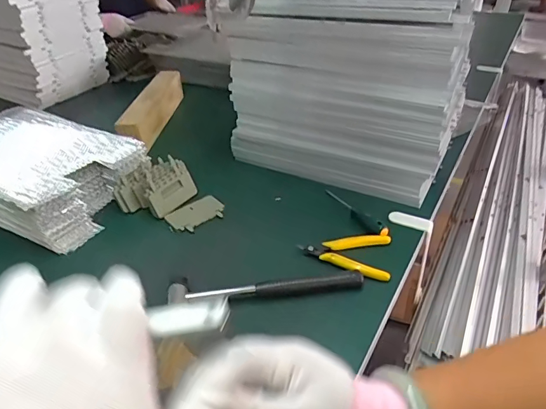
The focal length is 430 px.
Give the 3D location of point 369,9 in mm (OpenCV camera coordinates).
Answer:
(124, -252, 561)

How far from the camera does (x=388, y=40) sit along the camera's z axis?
1.780ft

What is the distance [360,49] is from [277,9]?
0.135 m

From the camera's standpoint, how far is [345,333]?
51.0 centimetres

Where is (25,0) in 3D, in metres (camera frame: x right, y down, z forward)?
(-0.525, -0.432, 0.919)

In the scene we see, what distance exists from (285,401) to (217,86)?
0.902 metres

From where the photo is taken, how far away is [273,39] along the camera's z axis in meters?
0.619

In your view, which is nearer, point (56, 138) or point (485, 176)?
point (56, 138)

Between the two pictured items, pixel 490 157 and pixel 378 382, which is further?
pixel 490 157

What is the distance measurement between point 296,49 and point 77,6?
0.685m

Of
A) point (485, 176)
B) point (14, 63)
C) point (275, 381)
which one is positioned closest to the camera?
point (275, 381)

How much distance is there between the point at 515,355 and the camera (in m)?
0.324

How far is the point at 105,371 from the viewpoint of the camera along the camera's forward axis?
17.9cm

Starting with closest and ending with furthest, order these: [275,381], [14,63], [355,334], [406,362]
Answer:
[275,381], [355,334], [406,362], [14,63]

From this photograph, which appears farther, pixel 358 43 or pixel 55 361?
pixel 358 43

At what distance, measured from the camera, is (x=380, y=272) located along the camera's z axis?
21.31 inches

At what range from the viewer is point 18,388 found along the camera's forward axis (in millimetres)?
171

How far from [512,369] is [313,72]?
0.448 metres

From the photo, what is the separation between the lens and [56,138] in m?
0.715

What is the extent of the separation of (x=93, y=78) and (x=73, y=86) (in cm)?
5.9

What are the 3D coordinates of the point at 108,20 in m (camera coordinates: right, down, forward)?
(-0.583, -0.651, 1.537)

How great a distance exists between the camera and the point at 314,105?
2.074ft

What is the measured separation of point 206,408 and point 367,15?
0.521 m
